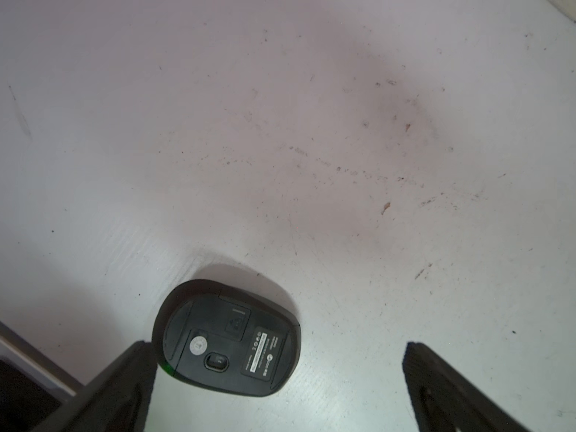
Question: What's the physical length of the black mouse at (225, 341)?
Answer: 9.5 cm

